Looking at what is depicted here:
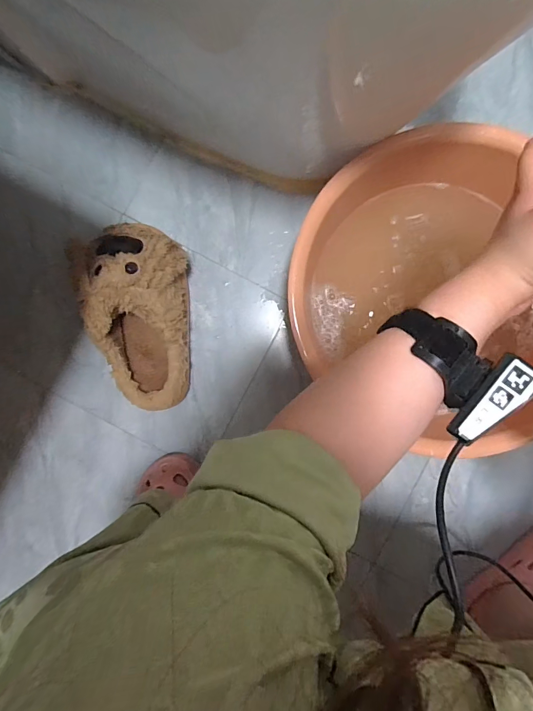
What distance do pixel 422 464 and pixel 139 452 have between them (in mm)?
444

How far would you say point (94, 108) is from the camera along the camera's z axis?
1.905 ft

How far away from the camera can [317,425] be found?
9.92 inches

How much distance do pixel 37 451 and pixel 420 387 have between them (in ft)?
1.981

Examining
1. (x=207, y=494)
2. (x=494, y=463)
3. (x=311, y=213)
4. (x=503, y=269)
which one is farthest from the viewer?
(x=494, y=463)

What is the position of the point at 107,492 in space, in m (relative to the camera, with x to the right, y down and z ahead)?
(-0.252, 0.216, 0.600)

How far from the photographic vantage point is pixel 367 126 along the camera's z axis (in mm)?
491

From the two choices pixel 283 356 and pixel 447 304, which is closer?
pixel 447 304

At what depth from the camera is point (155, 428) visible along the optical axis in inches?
23.60

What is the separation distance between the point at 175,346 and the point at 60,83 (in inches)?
18.33

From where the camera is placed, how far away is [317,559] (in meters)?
0.191

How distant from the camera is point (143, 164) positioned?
0.592m

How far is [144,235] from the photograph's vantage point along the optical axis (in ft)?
1.700

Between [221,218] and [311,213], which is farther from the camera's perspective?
[221,218]

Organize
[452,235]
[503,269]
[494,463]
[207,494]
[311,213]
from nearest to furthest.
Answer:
[207,494], [503,269], [311,213], [452,235], [494,463]

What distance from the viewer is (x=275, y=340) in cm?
59.2

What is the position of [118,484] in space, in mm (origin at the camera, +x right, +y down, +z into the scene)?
(-233, 203, 599)

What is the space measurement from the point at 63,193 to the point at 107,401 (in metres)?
0.336

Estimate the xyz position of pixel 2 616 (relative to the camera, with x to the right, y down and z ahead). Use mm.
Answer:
(-145, 143, 211)

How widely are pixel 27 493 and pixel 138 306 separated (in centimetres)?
37.3

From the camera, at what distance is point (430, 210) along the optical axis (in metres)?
0.518

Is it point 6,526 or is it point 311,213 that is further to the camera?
point 6,526

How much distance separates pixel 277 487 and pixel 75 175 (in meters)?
0.604
